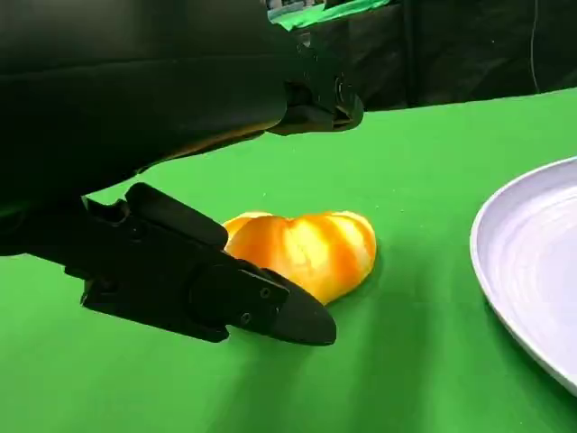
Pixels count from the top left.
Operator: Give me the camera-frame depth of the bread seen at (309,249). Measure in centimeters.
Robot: 17.7
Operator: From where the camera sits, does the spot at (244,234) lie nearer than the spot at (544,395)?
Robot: no
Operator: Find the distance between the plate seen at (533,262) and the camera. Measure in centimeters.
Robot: 17.6
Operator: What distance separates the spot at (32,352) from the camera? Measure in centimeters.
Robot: 23.4
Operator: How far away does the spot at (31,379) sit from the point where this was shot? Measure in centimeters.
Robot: 21.2
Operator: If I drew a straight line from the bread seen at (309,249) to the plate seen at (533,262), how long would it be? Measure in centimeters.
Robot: 11.2
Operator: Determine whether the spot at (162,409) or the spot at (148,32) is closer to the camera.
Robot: spot at (148,32)
